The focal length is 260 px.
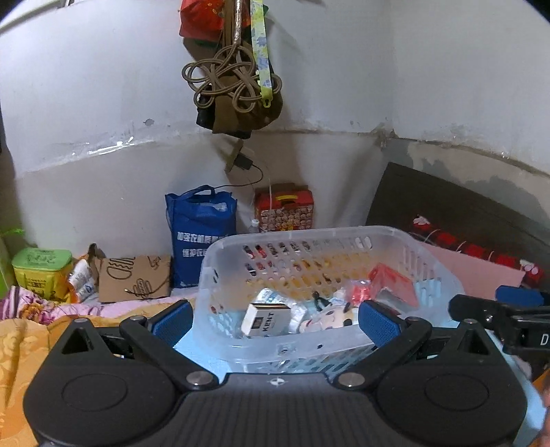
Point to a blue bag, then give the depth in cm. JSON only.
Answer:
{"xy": [201, 237], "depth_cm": 88.3}

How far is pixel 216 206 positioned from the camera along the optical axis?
90.0 centimetres

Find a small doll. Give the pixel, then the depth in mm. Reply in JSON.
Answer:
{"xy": [327, 318], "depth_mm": 253}

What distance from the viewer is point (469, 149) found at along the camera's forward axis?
811 millimetres

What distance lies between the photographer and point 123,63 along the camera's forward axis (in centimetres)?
62.4

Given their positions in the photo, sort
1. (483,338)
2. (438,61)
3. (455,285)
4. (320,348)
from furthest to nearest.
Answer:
1. (438,61)
2. (455,285)
3. (320,348)
4. (483,338)

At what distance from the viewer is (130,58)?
625 mm

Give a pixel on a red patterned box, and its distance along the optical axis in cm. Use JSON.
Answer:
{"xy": [285, 207], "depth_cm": 109.0}

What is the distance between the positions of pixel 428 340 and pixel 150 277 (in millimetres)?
989

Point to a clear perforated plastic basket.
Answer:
(220,261)

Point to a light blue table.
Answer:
(203, 358)

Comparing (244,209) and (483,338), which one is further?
(244,209)

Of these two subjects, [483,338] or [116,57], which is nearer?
[483,338]

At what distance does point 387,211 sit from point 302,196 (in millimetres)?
468

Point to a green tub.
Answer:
[41, 272]

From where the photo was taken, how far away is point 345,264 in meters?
0.37

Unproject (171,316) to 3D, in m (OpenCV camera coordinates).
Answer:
(-0.048, 0.034, 0.110)

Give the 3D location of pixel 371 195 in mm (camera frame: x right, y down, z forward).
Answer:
(534, -267, 1329)

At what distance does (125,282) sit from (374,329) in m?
0.98

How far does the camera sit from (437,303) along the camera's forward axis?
25.6 cm

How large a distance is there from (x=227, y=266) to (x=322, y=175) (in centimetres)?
93.8

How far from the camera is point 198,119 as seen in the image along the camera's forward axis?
0.68 metres

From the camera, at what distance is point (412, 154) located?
1114 millimetres
